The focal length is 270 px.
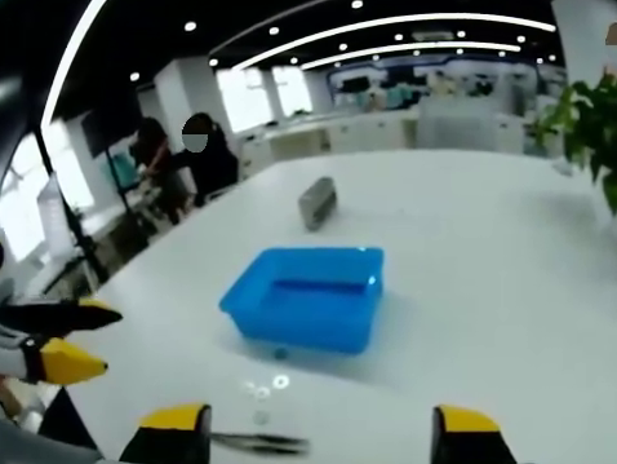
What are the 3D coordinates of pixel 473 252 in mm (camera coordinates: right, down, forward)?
(241, 23, 352)

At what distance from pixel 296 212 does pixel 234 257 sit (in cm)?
19.3

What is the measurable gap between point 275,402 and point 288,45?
5.086 m

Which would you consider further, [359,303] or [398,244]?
[398,244]

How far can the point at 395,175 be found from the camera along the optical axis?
734 mm

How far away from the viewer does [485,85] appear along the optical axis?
358.7 cm

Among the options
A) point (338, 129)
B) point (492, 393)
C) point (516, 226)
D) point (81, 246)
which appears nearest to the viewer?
point (492, 393)

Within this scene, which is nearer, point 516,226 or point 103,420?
point 103,420

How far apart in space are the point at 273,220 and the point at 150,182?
6.788 ft

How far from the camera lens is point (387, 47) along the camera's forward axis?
4.408 meters

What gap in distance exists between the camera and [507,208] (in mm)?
441

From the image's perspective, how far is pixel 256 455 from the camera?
0.575 feet

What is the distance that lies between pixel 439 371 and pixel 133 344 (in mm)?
436

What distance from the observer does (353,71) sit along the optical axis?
502.3 cm

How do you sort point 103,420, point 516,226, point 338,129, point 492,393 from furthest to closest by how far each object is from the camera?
point 338,129 → point 516,226 → point 103,420 → point 492,393

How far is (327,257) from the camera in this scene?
35.0cm

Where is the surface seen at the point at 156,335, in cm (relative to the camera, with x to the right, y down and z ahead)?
(-24.0, 15.2, 36.0)

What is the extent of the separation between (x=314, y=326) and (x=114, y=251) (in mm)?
2962

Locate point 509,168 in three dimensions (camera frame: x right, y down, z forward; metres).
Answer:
(0.581, -0.213, 0.637)

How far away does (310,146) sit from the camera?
366.8 cm

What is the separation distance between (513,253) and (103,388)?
0.644m

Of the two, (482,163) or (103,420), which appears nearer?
(103,420)

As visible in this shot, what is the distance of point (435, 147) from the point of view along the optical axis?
4.465 ft
